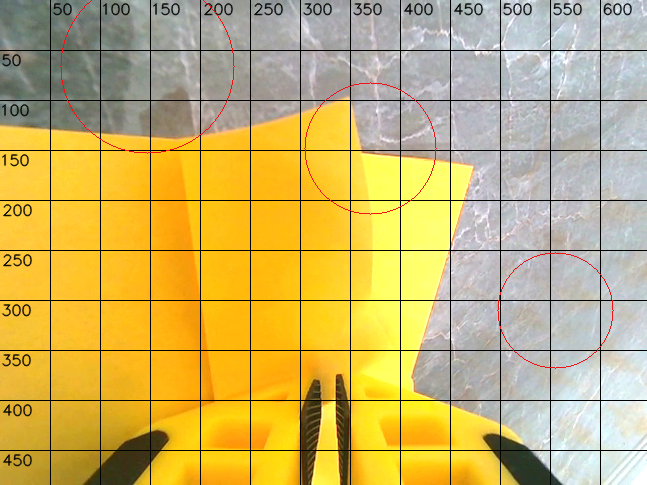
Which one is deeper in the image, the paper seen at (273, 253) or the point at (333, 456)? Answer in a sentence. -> Of the point at (333, 456) and the paper seen at (273, 253), the one farther from the camera is the point at (333, 456).
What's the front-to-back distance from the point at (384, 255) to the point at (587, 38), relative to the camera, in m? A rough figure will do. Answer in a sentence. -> The extra depth of the point at (587, 38) over the point at (384, 255) is 0.02 m.
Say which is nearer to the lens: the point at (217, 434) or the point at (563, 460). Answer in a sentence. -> The point at (217, 434) and the point at (563, 460) differ in depth, and the closer of them is the point at (217, 434).
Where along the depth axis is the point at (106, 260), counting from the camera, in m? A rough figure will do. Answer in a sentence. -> From the viewpoint of this photo, the point at (106, 260) is 0.06 m away.
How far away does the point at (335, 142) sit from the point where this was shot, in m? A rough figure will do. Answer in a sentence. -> The distance between the lens and the point at (335, 142) is 0.07 m.
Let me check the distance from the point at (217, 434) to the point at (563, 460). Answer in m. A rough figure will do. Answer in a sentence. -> A string stretched from the point at (217, 434) to the point at (563, 460) would measure 0.29 m.
